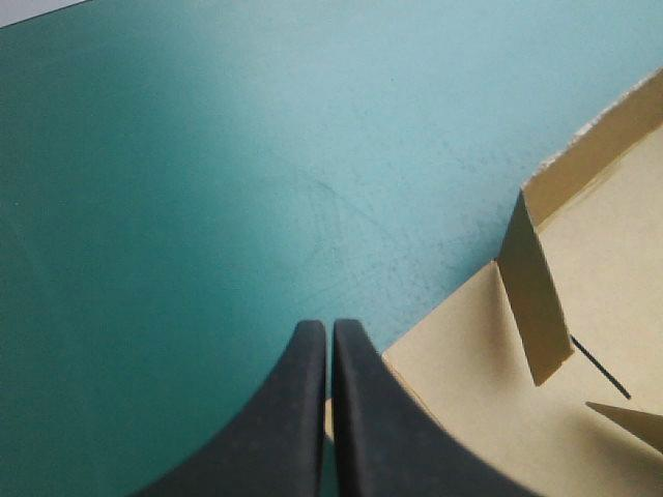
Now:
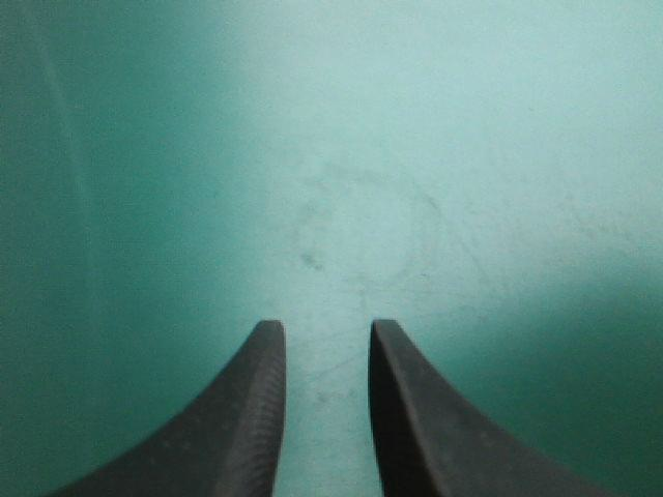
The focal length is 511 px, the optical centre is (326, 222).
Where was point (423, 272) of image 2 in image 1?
[331, 247]
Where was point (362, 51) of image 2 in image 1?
[236, 83]
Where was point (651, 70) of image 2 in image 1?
[495, 11]
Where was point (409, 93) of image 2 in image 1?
[285, 104]
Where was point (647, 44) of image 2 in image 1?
out of view
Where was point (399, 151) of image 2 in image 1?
[287, 154]
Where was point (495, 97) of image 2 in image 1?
[360, 82]
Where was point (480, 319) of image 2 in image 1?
[390, 269]
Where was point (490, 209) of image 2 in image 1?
[378, 176]
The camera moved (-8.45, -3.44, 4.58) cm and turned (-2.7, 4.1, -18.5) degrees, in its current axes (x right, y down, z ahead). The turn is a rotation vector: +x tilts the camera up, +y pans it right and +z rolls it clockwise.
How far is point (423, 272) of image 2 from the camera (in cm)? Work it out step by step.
Same point in image 1: (331, 247)
Lens distortion: small
Without the rotation = (331, 247) rotated by (2.7, -4.1, 18.5) degrees = (291, 218)
Shift in x = 291 - 423 = -132 px
Pixels from centre = 291 - 326 = -35 px
Depth = (focal length * move right - pixels from centre * move ahead) / shift = (511 * (-8.45) - (-35) * 4.58) / (-132) = (-4317.95 - (-160.3)) / (-132) = -4157.65 / (-132) = 31.5 cm
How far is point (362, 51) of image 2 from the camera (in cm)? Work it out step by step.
Same point in image 1: (236, 83)
Lens distortion: small
Without the rotation = (236, 83) rotated by (2.7, -4.1, 18.5) degrees = (251, 27)
Shift in x = 251 - 362 = -111 px
Pixels from centre = 251 - 326 = -75 px
Depth = (focal length * move right - pixels from centre * move ahead) / shift = (511 * (-8.45) - (-75) * 4.58) / (-111) = (-4317.95 - (-343.5)) / (-111) = -3974.45 / (-111) = 35.8 cm
